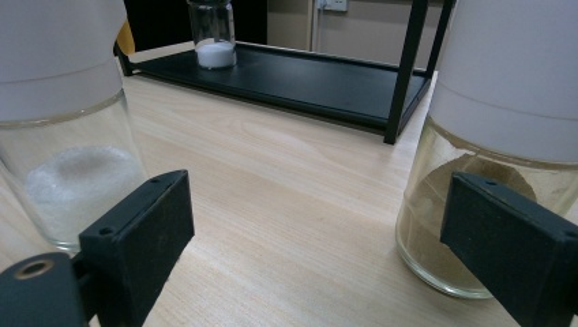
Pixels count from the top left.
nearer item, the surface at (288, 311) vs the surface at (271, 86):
the surface at (288, 311)
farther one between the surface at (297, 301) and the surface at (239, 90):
the surface at (239, 90)
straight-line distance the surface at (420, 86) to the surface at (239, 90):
22.9 centimetres
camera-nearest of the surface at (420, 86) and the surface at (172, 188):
the surface at (172, 188)
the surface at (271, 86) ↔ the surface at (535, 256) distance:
34.0 centimetres
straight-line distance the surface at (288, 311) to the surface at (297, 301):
0.7 centimetres
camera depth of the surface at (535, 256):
6.4 centimetres
